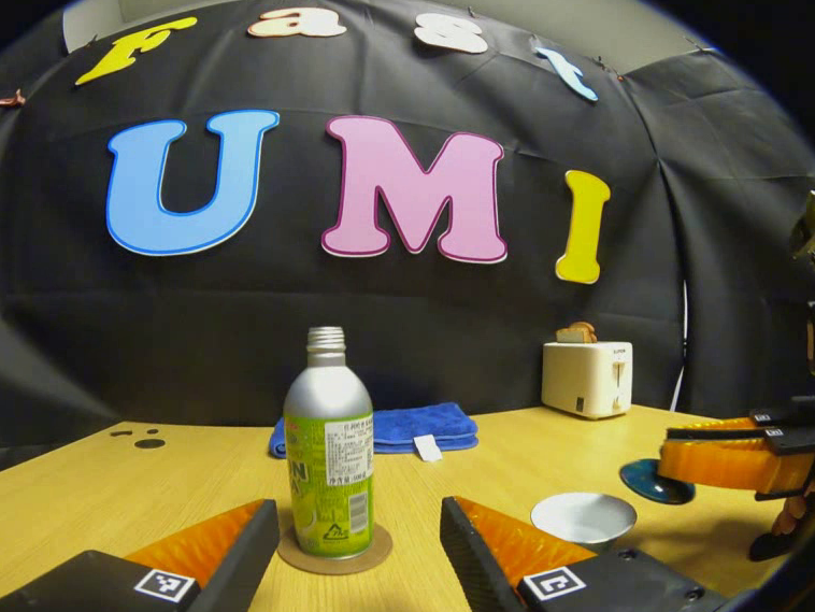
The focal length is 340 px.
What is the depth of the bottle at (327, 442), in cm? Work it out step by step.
Actual size ≈ 5.9 cm
Edge pixels: (285, 443), (372, 441)
Size in pixels = √((372 − 285)² + (443 − 441)²) = 87 px
Distance = focal length × actual size / size in pixels = 340 × 5.9 / 87 = 23.1 cm
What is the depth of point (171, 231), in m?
0.476
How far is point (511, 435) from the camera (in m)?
0.540
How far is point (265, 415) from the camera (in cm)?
60.0
